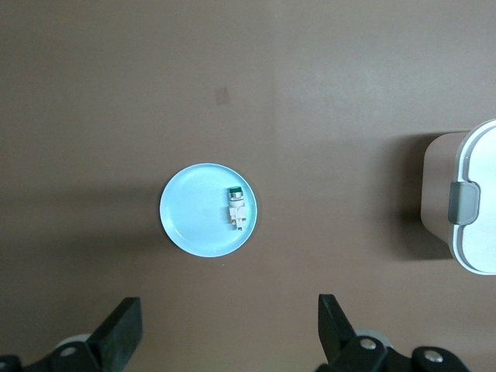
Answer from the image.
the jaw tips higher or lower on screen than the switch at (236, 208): lower
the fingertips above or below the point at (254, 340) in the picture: above
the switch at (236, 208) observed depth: 55.4 centimetres
